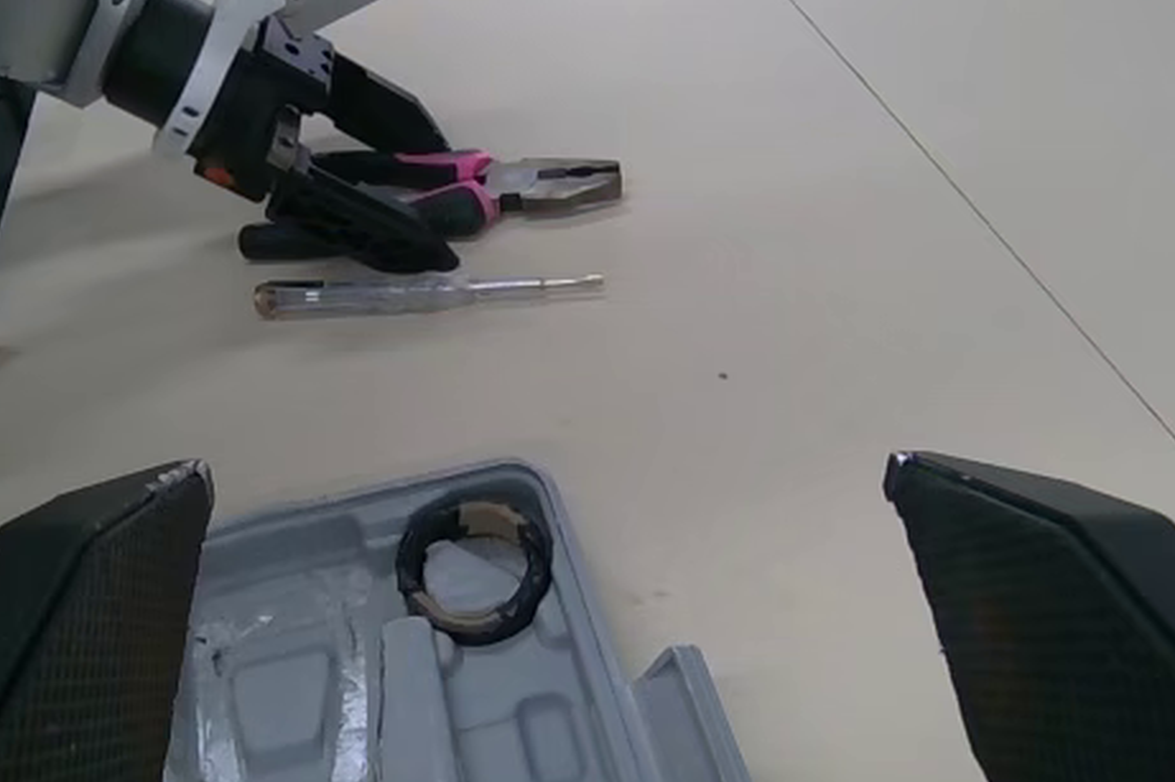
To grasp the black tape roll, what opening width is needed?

From the image, the width of the black tape roll is estimated at 4.5 centimeters.

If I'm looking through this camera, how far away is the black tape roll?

The camera depth at the black tape roll is 30.4 centimeters.

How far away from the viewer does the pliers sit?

Measured from the camera, the pliers are 42.0 centimeters away.

